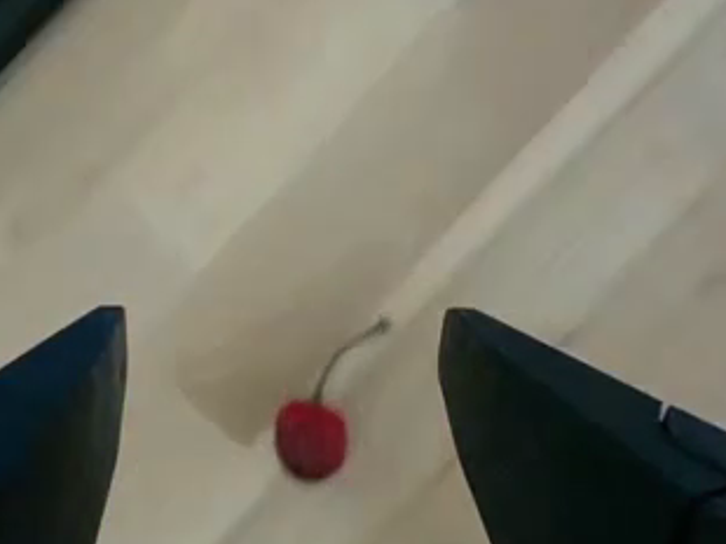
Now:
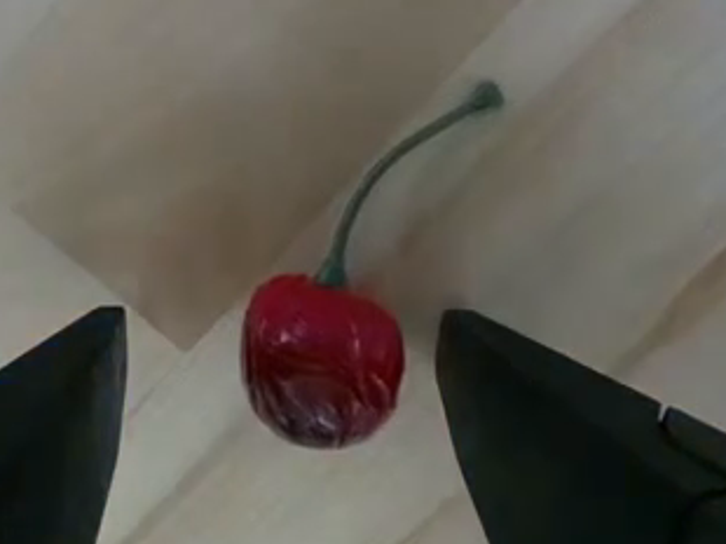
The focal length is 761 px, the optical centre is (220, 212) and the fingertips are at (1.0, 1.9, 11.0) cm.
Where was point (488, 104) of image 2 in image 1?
[385, 327]
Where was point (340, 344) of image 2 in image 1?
[321, 431]
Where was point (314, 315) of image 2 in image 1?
[312, 416]
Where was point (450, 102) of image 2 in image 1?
[369, 324]
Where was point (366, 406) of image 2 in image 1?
[334, 459]
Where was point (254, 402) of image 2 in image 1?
[280, 462]
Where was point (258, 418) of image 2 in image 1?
[282, 470]
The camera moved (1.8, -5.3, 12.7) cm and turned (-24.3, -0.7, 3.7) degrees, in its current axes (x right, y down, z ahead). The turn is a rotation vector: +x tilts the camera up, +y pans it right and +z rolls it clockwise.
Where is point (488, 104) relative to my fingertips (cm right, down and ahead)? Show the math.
Match in image 1: (385, 327)
Lens distortion: small
Without the rotation = (385, 327) rotated by (24.3, 0.7, -3.7) degrees = (397, -14)
Parallax in y = -14 - 104 = -118 px
Pixels from centre = -14 - 212 = -226 px
Depth = (focal length · move down - pixels from centre · move ahead) / parallax = (761 · (-5.3) - (-226) · 12.7) / (-118) = (-4033.3 - (-2870.2)) / (-118) = -1163.1 / (-118) = 9.9 cm
Right of the camera = (x - centre x) · depth / focal length = (488 - 220) · 9.9 / 761 = 3.5 cm
Down from the camera = (y - centre y) · depth / focal length = (104 - 212) · 9.9 / 761 = -1.4 cm
Offset = (right, down, depth) - fingertips = (3.5, -1.4, 9.9) - (1.0, 1.9, 11.0) = (2.5, -3.3, -1.1) cm
Between the fingers? no
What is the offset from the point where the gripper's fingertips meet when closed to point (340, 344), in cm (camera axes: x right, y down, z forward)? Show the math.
Match in image 1: (321, 431)
Lens distortion: small
Without the rotation = (321, 431) rotated by (24.3, 0.7, -3.7) degrees = (331, 95)
Parallax in y = 95 - 344 = -249 px
Pixels from centre = 95 - 212 = -117 px
Depth = (focal length · move down - pixels from centre · move ahead) / parallax = (761 · (-5.3) - (-117) · 12.7) / (-249) = (-4033.3 - (-1485.9)) / (-249) = -2547.4 / (-249) = 10.2 cm
Right of the camera = (x - centre x) · depth / focal length = (340 - 220) · 10.2 / 761 = 1.6 cm
Down from the camera = (y - centre y) · depth / focal length = (344 - 212) · 10.2 / 761 = 1.8 cm
Offset = (right, down, depth) - fingertips = (1.6, 1.8, 10.2) - (1.0, 1.9, 11.0) = (0.6, -0.1, -0.8) cm
Between the fingers? yes
